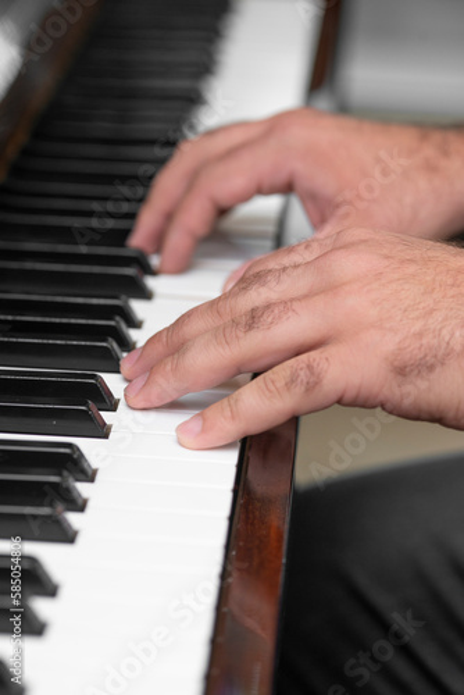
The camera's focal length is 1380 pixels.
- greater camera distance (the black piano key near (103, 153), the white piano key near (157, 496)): the black piano key
